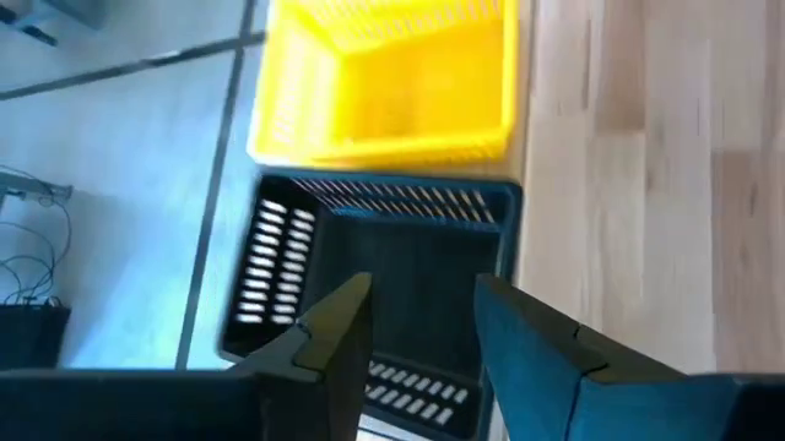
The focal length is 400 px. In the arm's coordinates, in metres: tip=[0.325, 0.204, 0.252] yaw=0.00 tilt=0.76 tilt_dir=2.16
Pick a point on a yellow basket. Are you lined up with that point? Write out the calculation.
Yellow basket: pixel (393, 74)
Going straight down, the gripper lands at: (552, 317)
Offset right in the image ≈ -0.091 m
Offset up in the image ≈ 0.194 m
Image right, in the arm's axes = (cos(yaw), sin(yaw)) = (cos(0.00), sin(0.00)) = (1.000, 0.000)
Image up, in the arm's axes = (-sin(yaw), cos(yaw)) = (0.000, 1.000)
Move = offset right × image right + offset up × image up = -0.091 × (1.000, 0.000) + 0.194 × (0.000, 1.000) = (-0.091, 0.194) m
Goal = tip + move = (0.325, 0.204) + (-0.091, 0.194) = (0.234, 0.398) m
Distance to move = √((-0.091)² + 0.194²) = 0.214 m
Lined up (within 0.02 m)? 0.214 ≥ 0.02, so no
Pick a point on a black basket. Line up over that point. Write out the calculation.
Black basket: pixel (405, 265)
Going straight down, the gripper lands at: (552, 317)
Offset right in the image ≈ -0.061 m
Offset up in the image ≈ 0.027 m
Image right, in the arm's axes = (cos(yaw), sin(yaw)) = (cos(0.00), sin(0.00)) = (1.000, 0.000)
Image up, in the arm's axes = (-sin(yaw), cos(yaw)) = (0.000, 1.000)
Move = offset right × image right + offset up × image up = -0.061 × (1.000, 0.000) + 0.027 × (0.000, 1.000) = (-0.061, 0.027) m
Goal = tip + move = (0.325, 0.204) + (-0.061, 0.027) = (0.264, 0.231) m
Distance to move = √((-0.061)² + 0.027²) = 0.067 m
Lined up before the move (within 0.02 m)? 0.067 ≥ 0.02, so no
